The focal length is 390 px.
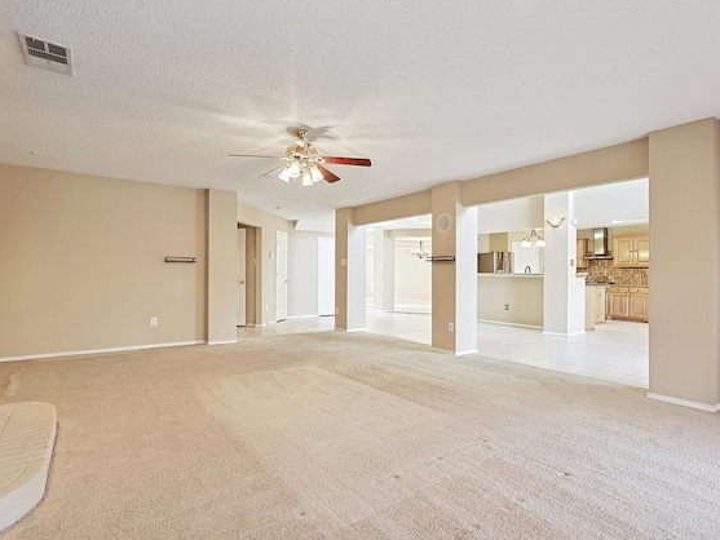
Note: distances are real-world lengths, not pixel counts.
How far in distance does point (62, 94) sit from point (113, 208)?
2.89 meters

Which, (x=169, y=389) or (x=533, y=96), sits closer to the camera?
(x=533, y=96)

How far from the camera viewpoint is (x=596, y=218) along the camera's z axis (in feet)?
27.3

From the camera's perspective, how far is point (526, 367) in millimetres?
4605

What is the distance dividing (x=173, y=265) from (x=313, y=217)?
3.81 m

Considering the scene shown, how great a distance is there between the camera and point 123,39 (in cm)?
211

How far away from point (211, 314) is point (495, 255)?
6.48 meters

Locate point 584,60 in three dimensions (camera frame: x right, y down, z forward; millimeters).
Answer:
(1357, -1271, 2371)

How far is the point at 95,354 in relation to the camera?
5025 millimetres

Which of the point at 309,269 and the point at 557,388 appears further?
the point at 309,269

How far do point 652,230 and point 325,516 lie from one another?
12.1ft

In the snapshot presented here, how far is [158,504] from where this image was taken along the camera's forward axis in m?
1.79

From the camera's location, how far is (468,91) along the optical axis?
2767 millimetres

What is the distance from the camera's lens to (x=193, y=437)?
2535mm

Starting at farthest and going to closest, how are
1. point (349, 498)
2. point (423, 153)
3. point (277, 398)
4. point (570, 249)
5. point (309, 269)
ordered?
point (309, 269) → point (570, 249) → point (423, 153) → point (277, 398) → point (349, 498)

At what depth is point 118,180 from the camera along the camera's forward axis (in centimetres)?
535

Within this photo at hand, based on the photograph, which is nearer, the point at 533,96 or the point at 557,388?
the point at 533,96

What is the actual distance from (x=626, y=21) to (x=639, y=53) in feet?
1.32

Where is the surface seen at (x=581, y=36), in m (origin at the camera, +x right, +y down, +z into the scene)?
(1.20, -1.27, 2.14)

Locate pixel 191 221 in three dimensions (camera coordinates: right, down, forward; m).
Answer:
(-2.64, -0.76, 5.97)

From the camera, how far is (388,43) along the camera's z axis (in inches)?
85.6

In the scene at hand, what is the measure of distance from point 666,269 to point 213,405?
4.10 metres

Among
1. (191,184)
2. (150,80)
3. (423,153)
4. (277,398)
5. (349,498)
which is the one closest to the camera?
(349,498)
